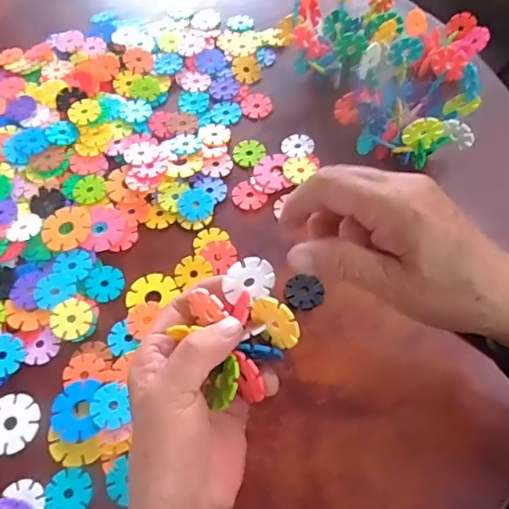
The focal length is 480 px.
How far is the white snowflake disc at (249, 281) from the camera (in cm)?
27.7
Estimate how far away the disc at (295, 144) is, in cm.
47.4
